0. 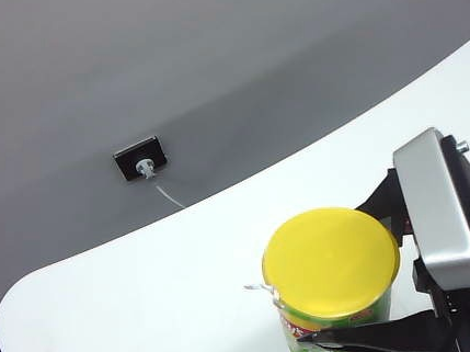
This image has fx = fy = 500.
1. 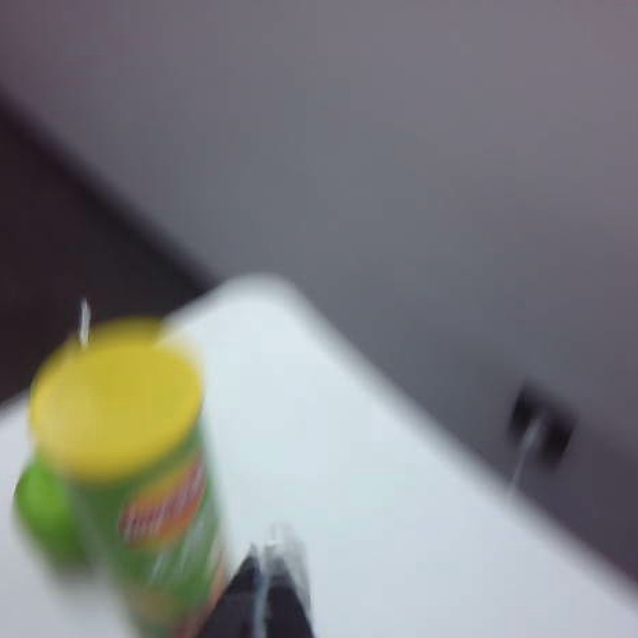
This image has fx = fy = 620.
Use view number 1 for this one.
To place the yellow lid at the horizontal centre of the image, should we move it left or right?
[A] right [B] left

A

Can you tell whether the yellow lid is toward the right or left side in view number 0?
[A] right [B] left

A

